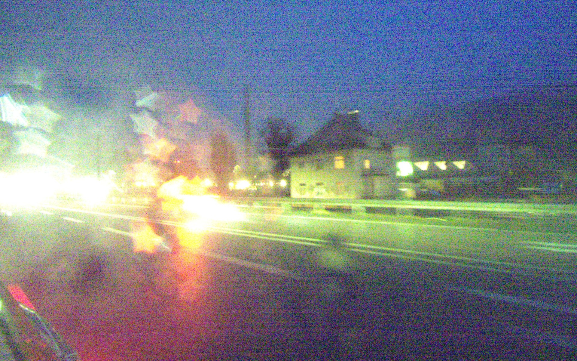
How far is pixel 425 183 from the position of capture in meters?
72.7

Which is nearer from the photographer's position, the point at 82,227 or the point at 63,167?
the point at 82,227

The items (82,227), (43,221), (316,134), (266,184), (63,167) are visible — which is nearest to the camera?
(82,227)

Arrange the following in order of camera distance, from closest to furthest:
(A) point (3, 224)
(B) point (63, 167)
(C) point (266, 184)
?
(A) point (3, 224) < (C) point (266, 184) < (B) point (63, 167)

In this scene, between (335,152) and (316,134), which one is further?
(316,134)

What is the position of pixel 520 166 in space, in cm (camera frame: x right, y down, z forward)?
(3095, -164, 3934)

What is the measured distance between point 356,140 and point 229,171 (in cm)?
3974

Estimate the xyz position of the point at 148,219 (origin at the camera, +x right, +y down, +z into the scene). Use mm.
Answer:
(-6258, 1795, 13829)

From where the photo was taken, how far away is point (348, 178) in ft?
135

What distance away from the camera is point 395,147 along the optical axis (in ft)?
40.5

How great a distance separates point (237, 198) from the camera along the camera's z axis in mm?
17623

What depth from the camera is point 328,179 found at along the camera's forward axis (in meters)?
43.7

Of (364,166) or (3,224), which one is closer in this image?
(3,224)

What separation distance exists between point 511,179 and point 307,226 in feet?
137

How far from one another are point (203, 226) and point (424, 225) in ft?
26.1

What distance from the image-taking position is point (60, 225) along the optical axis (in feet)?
40.6

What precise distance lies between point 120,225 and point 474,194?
41159 millimetres

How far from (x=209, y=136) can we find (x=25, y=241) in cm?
6294

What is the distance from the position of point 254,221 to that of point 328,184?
32.5 m

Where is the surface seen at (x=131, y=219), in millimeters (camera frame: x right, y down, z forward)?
(-7089, 1814, 13932)

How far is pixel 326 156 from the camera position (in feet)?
144

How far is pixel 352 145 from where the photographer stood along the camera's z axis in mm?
40695

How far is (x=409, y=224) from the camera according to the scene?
1098cm
